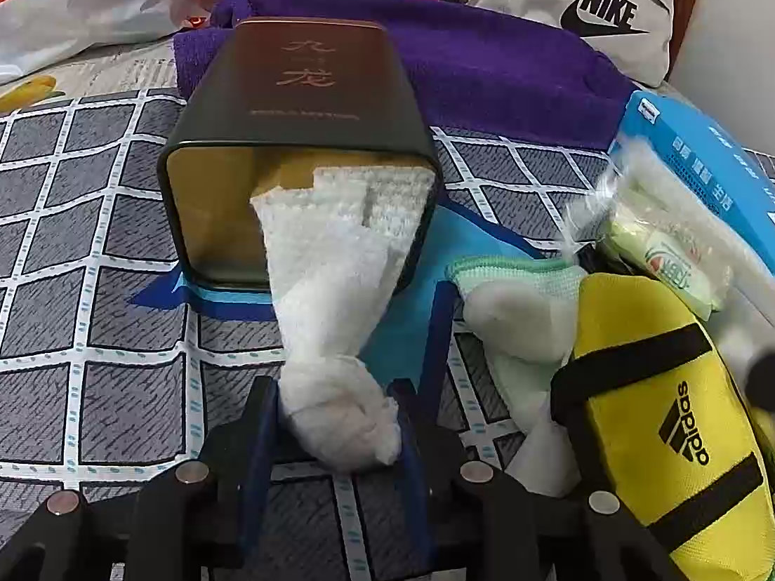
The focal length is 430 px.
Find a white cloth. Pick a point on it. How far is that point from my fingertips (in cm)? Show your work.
Where the fingertips would meet: pixel (328, 394), depth ~ 13.1 cm
White cloth: pixel (338, 239), depth ~ 11.2 cm
Ahead = object depth - fingertip depth = 11.2 - 13.1 = -1.9 cm
Right of the fingertips ~ 0.3 cm
Down from the fingertips ~ -4.6 cm
Distance = sqrt(ahead**2 + right**2 + down**2) = sqrt((-1.9)**2 + 0.3**2 + (-4.6)**2) = 5.0 cm
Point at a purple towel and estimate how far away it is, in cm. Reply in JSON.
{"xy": [486, 71], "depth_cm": 21.2}
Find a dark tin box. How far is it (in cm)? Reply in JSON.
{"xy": [295, 97], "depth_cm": 12.2}
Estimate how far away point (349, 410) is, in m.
0.104
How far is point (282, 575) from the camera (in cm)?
9.0
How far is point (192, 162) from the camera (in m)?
0.111
